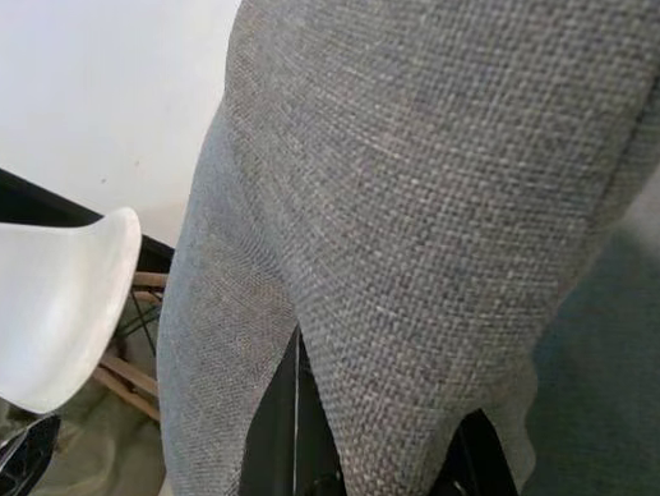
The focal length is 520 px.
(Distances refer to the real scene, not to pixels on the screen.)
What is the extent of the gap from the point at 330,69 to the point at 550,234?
0.037m

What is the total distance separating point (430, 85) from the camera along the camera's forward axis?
2.45 inches

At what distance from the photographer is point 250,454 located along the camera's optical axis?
0.069 m

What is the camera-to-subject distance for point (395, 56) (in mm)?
66

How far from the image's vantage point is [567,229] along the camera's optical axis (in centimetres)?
5.9

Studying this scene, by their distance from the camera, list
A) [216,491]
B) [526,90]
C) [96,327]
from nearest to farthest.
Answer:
[526,90]
[216,491]
[96,327]

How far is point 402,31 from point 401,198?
22 mm

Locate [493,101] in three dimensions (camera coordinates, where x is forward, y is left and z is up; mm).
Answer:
(59, -18, 17)

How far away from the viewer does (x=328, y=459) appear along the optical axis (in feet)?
0.212

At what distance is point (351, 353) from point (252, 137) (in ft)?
0.181

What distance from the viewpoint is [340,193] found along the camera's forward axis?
6.8cm

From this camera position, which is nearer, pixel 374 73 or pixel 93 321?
pixel 374 73

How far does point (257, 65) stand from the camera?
0.097m

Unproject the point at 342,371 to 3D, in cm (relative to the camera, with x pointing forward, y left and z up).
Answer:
(6.4, -0.1, -1.5)

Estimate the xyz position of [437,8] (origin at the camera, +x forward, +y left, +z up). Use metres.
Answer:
(0.063, -0.013, 0.029)

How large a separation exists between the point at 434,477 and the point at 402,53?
0.176 feet

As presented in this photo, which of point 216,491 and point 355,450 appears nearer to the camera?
point 355,450

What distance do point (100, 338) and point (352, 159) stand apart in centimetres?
93.8

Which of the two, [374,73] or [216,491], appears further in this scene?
[216,491]

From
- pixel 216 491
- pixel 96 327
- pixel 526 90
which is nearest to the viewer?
pixel 526 90

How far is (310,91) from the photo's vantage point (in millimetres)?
77

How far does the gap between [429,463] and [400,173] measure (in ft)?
0.116

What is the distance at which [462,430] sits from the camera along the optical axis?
70 mm
